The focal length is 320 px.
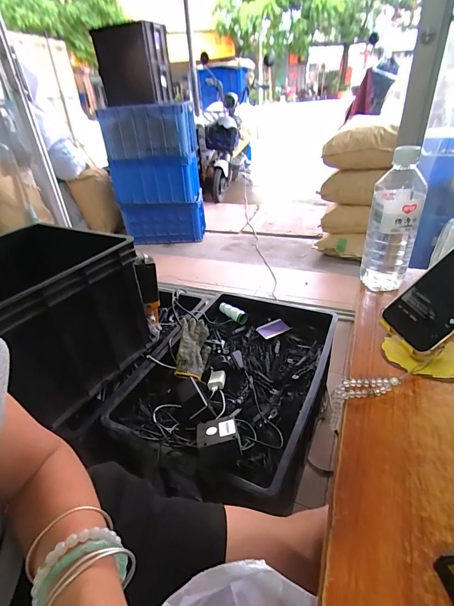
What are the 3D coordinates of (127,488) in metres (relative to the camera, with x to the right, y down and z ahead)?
(-0.122, 0.228, 0.392)

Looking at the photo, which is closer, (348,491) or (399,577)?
(399,577)

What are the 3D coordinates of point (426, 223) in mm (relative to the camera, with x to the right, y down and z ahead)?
(940, -375, 1501)

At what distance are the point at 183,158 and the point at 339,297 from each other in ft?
4.549

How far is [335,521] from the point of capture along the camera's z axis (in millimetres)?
252

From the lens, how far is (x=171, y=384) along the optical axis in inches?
32.76

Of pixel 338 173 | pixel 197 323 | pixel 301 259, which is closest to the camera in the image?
pixel 197 323

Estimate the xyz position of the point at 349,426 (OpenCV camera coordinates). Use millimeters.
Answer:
(124, 125, 323)

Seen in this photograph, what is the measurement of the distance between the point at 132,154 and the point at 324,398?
196.6 cm

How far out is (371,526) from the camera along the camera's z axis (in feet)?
0.810

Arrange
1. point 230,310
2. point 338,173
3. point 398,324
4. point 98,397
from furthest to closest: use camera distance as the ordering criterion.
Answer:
point 338,173 → point 230,310 → point 98,397 → point 398,324

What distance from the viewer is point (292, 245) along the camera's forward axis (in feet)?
7.678

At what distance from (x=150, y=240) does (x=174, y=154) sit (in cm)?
67.6

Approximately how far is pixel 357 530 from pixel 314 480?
0.714 metres

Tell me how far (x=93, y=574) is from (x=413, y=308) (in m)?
0.390

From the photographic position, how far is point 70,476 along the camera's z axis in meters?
0.271

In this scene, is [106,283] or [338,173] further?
[338,173]

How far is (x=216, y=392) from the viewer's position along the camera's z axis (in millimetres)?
815

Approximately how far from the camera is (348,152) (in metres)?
1.642

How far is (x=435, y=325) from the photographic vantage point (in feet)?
1.152

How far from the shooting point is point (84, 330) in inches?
27.66

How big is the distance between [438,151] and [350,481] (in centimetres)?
221.2

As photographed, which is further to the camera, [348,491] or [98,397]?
[98,397]
